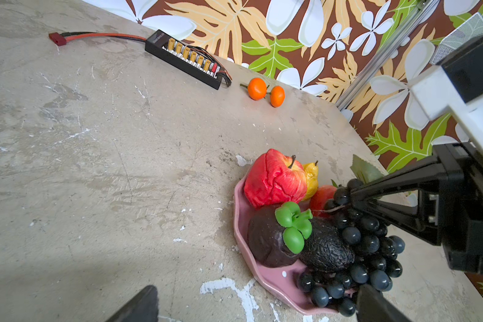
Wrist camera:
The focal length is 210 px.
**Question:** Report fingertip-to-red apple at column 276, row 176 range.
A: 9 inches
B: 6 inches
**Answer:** B: 6 inches

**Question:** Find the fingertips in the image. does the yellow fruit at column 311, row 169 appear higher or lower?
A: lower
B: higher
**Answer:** B: higher

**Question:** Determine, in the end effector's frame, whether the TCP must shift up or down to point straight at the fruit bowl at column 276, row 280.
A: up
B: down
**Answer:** B: down

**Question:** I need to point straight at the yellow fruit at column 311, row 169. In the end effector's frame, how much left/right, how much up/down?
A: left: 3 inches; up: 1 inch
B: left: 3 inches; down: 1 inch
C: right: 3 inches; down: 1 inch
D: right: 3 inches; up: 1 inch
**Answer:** C: right: 3 inches; down: 1 inch

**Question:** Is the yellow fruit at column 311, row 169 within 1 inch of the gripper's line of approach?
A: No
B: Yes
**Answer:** A: No

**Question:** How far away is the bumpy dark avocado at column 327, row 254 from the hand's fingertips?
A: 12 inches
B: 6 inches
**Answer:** B: 6 inches

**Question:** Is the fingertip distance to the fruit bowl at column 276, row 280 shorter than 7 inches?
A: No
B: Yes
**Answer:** B: Yes

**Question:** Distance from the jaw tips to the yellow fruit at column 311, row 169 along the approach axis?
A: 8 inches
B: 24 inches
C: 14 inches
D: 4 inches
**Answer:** A: 8 inches

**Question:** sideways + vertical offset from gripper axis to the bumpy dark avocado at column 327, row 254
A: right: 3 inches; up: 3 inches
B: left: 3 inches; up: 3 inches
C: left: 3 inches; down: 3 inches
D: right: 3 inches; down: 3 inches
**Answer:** D: right: 3 inches; down: 3 inches

